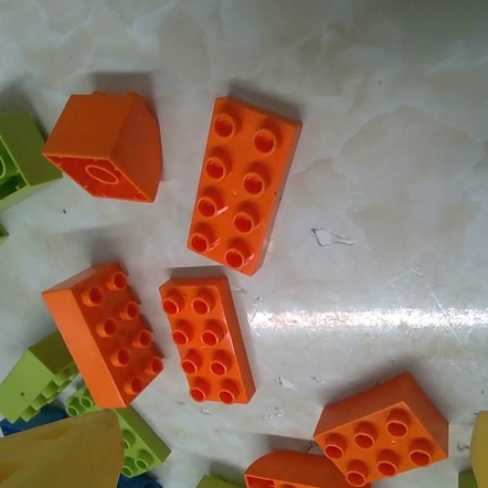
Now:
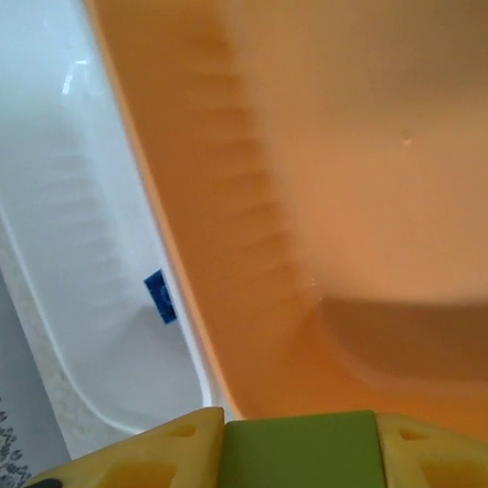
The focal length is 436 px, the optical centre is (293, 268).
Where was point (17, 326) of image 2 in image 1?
out of view
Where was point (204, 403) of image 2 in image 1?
out of view
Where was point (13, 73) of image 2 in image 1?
out of view
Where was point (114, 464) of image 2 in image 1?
on the gripper
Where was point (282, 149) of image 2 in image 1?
out of view
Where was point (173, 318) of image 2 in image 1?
out of view
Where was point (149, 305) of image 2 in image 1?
out of view
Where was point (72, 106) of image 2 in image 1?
out of view
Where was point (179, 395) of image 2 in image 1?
out of view
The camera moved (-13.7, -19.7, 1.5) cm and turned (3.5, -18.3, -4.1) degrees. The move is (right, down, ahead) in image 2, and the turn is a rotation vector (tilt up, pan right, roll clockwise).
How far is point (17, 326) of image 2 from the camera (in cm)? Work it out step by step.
Match in image 1: out of view, so can't triangulate
Depth ≈ 58.7 cm
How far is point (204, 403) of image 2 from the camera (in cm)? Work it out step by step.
Match in image 1: out of view, so can't triangulate
Depth ≈ 19.9 cm
